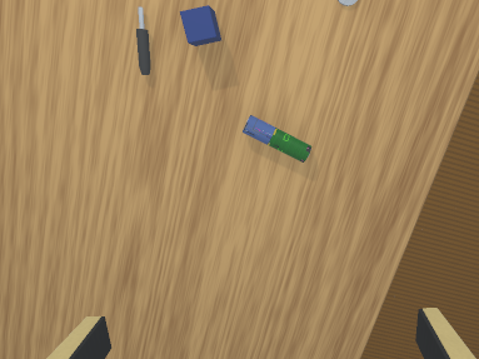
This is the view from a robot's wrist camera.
The distance between the lens and the block near column 200, row 25 is 292 mm.
The lateral and vertical move bringing the gripper in line with the plug near column 143, row 45 is 120 mm left and 95 mm up.
The left-right offset of the block near column 200, row 25 with respect to the end effector is 64 mm left.
To line up with the spot at pixel column 372, row 283, the gripper must shift right.
Your fingertips get to the spot at pixel column 150, row 14 if you move the hand 114 mm left, 121 mm up and 258 mm forward.
The separation between the fingertips and the battery near column 277, row 139 measures 242 mm.
For pointing at the block near column 200, row 25, the required shift in the wrist image is up.
